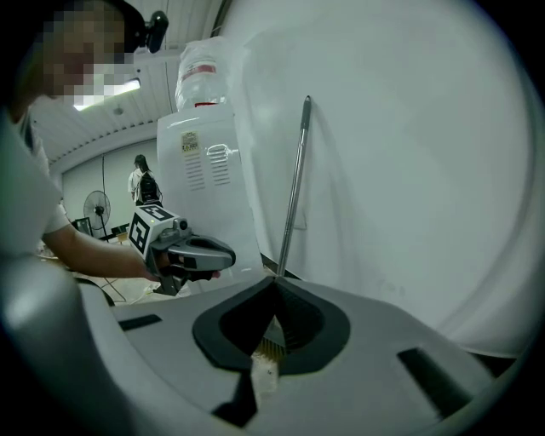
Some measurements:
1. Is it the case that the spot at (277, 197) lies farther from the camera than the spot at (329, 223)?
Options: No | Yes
Yes
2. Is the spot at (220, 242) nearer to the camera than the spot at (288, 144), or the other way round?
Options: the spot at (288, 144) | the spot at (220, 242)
the spot at (220, 242)
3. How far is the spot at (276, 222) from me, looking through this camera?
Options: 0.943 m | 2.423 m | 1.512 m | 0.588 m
0.588 m
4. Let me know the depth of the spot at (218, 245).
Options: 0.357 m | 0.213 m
0.213 m
